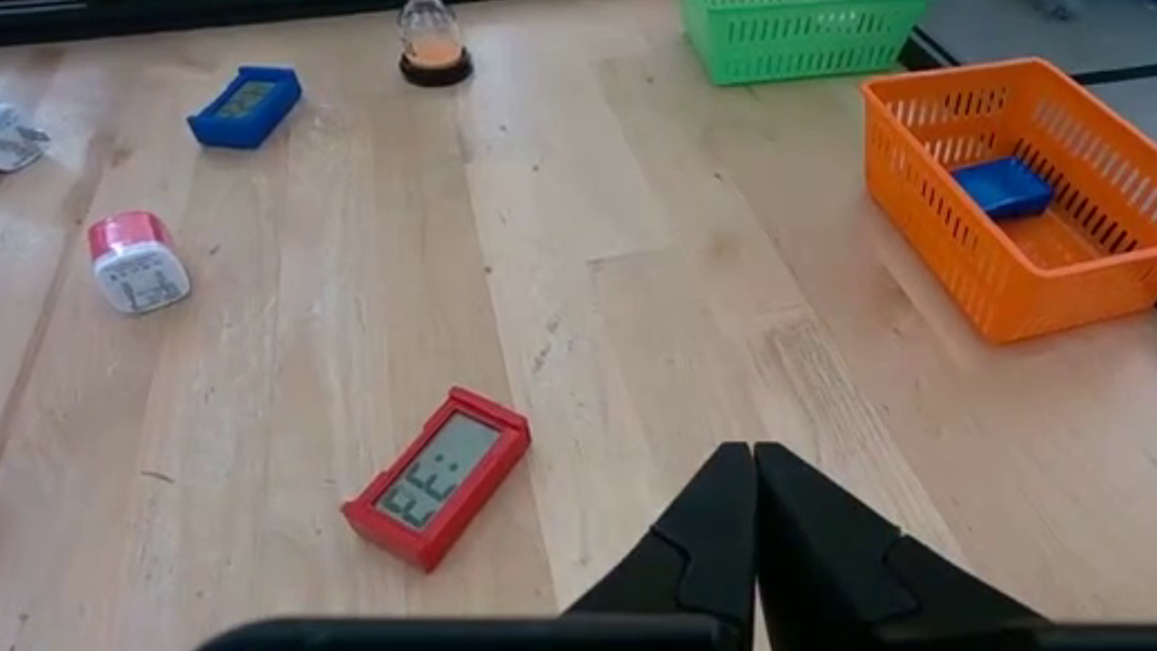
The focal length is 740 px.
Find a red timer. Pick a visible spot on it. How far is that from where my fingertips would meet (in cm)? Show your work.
Where the fingertips would meet: at (758, 477), depth: about 10.9 cm
Red timer: at (415, 509), depth: about 24.9 cm
Forward = object depth - fingertip depth = 24.9 - 10.9 = 14.0 cm
Right of the fingertips: about -10.3 cm
Down from the fingertips: about 3.5 cm
Distance = sqrt(forward^2 + right^2 + down^2) = sqrt(14.0^2 + (-10.3)^2 + 3.5^2) = 17.7 cm
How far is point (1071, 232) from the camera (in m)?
0.37
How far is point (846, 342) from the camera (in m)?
0.32
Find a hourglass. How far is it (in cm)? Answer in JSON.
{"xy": [435, 63], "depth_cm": 45.5}
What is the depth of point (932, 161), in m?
0.33
